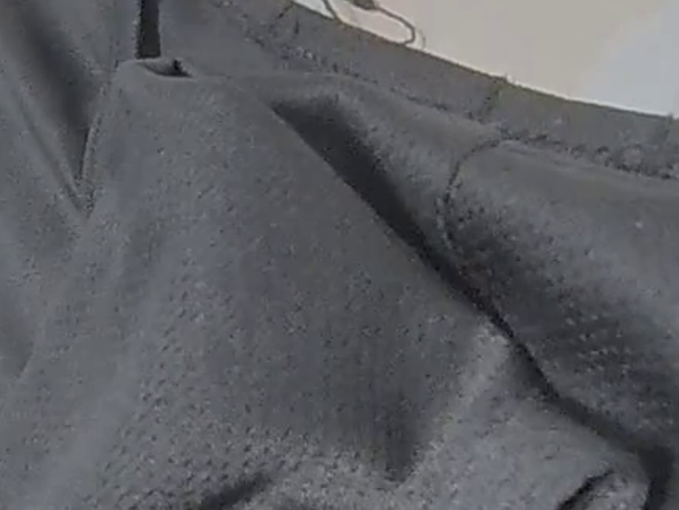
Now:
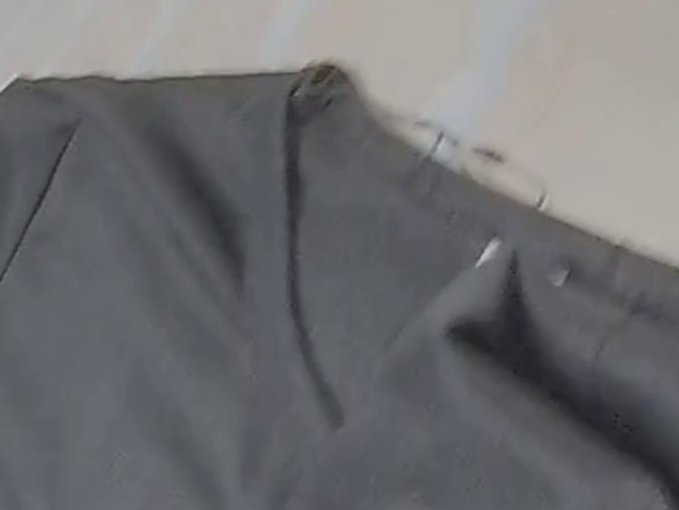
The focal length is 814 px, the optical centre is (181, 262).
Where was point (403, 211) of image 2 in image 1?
[259, 62]
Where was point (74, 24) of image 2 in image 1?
out of view
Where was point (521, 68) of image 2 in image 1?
out of view
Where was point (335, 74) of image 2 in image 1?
out of view
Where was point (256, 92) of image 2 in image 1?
out of view
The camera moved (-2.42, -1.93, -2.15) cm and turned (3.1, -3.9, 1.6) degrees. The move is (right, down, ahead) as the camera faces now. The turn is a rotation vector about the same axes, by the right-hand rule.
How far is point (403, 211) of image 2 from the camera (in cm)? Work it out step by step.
Match in image 1: (259, 62)
Lens distortion: small
With the camera's turn undone = (259, 62) rotated by (-3.1, 3.9, -1.6) degrees = (309, 104)
Disparity in y = 104 − 211 = -107 px
Pixels from centre = 104 − 262 = -158 px
Depth = (focal length × move down − pixels from centre × move ahead) / disparity = (814 × (-1.93) − (-158) × (-2.15)) / (-107) = (-1571.02 − 339.7) / (-107) = -1910.72 / (-107) = 17.9 cm
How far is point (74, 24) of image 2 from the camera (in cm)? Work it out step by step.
Match in image 1: out of view, so can't triangulate
Depth ≈ 37.4 cm
